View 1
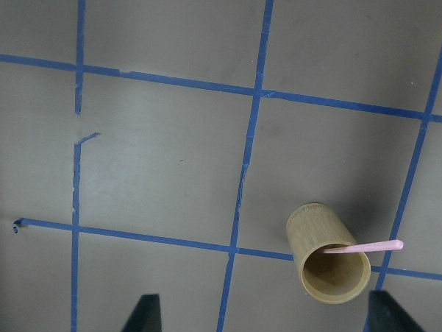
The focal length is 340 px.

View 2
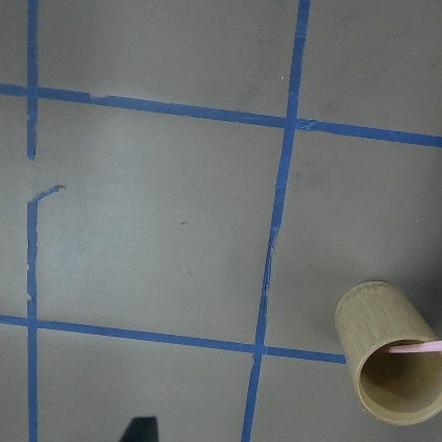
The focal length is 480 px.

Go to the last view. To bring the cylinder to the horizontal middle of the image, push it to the left.
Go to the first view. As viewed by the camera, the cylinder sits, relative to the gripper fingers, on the right.
